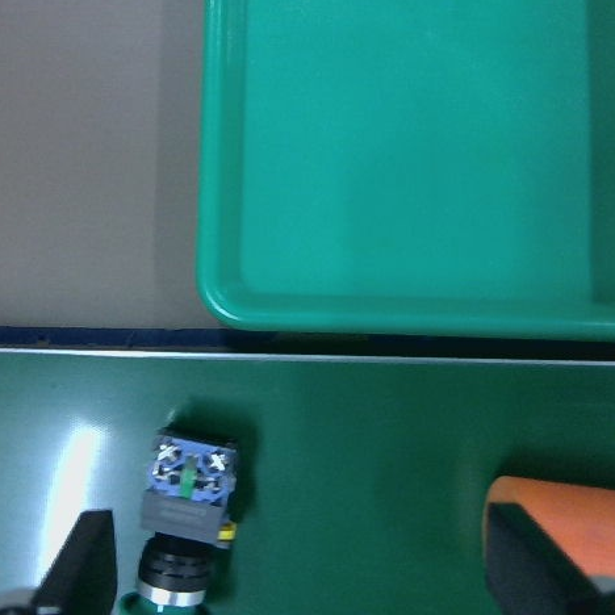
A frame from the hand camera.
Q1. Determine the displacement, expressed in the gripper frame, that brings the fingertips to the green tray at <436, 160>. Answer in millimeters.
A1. right by 89; up by 114; forward by 188

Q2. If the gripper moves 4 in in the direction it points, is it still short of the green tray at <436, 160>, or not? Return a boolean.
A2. true

